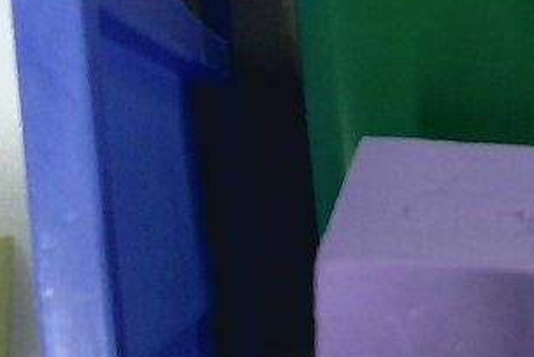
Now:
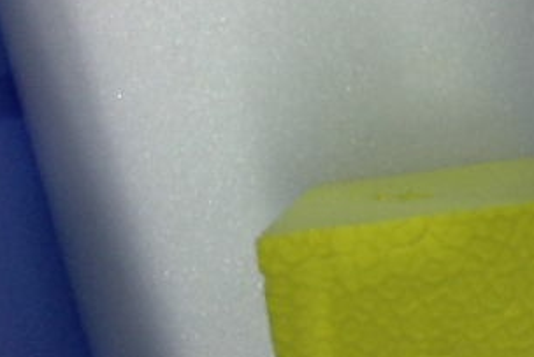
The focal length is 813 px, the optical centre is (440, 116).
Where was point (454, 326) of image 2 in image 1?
out of view
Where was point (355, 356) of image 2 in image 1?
out of view
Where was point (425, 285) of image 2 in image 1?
out of view
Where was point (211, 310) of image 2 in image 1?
out of view
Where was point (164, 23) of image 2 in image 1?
out of view
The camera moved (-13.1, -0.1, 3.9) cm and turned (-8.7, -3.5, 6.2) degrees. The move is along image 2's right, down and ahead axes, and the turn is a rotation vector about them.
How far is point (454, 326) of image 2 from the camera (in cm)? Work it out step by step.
Match in image 1: out of view, so can't triangulate
Depth by eye ≈ 14.5 cm
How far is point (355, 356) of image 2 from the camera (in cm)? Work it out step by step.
Match in image 1: out of view, so can't triangulate
Depth by eye ≈ 14.6 cm
